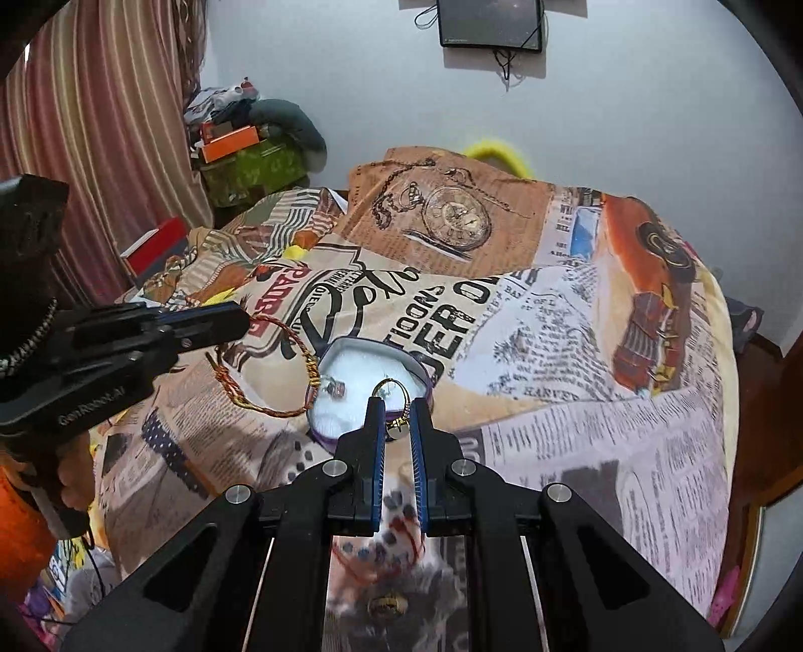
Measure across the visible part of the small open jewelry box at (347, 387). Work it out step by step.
Actual size: about 9.1 cm
Edge pixels: (312, 405), (411, 356)
Size in pixels = sqrt((411 - 312)^2 + (405 - 356)^2) = 110 px
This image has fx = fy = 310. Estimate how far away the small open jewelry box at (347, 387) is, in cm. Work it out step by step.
Distance from the camera = focal length * actual size / size in pixels = 310 * 9.1 / 110 = 25.6 cm
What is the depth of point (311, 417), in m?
0.227
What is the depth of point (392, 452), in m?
0.221
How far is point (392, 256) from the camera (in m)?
0.503
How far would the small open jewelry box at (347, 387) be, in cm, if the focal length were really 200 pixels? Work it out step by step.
Distance from the camera = focal length * actual size / size in pixels = 200 * 9.1 / 110 = 16.5 cm
